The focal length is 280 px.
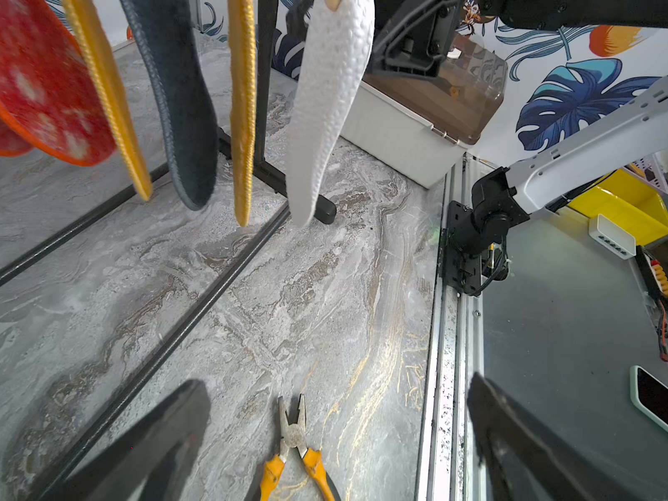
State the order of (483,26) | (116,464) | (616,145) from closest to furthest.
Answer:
(116,464)
(616,145)
(483,26)

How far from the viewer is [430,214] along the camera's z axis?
0.57m

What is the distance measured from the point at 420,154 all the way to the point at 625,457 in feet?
1.81

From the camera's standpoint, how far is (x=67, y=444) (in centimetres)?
27.4

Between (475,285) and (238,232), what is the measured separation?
0.41m

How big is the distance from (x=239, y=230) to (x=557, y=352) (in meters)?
0.57

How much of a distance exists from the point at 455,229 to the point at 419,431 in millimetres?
327

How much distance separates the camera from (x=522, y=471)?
0.255ft

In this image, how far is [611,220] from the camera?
0.71m

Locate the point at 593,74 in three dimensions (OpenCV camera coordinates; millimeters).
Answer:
(513, -327, 526)

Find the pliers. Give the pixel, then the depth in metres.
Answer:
(292, 439), 0.310 metres

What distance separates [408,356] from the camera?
1.339ft

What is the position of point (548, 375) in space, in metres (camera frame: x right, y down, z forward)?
(0.349, 0.190, 0.457)

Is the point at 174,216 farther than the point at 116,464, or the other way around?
the point at 174,216

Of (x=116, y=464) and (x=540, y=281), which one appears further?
(x=540, y=281)

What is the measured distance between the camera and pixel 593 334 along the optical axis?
1.744 feet

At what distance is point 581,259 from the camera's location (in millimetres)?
638

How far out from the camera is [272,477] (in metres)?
0.29
